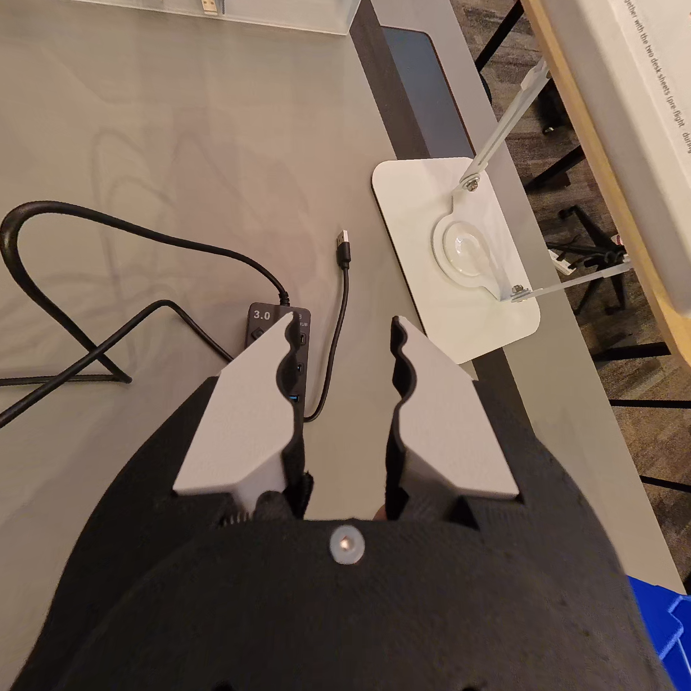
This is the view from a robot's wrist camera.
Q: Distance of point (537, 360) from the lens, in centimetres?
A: 33.8 centimetres.
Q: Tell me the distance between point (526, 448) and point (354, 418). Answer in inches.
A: 7.4 inches.
